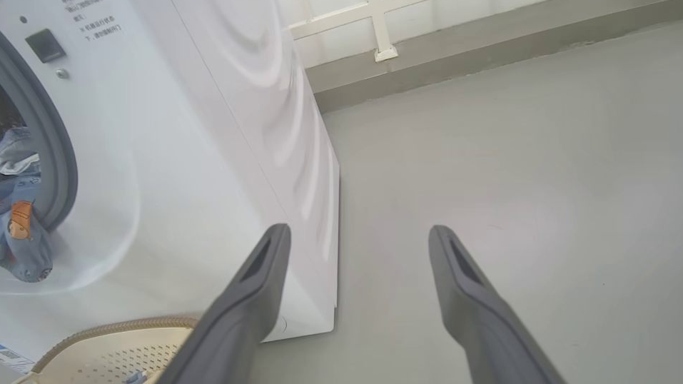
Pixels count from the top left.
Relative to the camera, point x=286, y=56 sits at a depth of 60cm.
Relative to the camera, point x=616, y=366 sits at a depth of 39cm.
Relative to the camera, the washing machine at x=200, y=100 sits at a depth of 30cm.
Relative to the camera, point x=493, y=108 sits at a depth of 89cm.
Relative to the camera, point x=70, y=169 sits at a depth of 36cm.
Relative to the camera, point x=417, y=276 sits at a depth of 58cm.
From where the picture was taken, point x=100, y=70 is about 27cm away.
